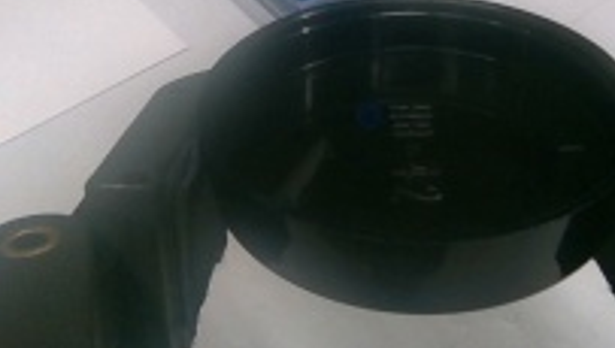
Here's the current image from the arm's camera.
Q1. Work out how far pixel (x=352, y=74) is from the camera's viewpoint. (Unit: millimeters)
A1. 126

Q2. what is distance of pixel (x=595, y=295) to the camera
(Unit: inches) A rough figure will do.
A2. 7

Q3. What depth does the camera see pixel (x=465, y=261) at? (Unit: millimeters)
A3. 78

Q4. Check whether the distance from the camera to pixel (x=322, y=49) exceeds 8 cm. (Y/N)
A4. Y

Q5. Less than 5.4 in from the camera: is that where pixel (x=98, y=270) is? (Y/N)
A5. Y

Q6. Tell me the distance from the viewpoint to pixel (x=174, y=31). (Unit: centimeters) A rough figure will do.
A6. 21

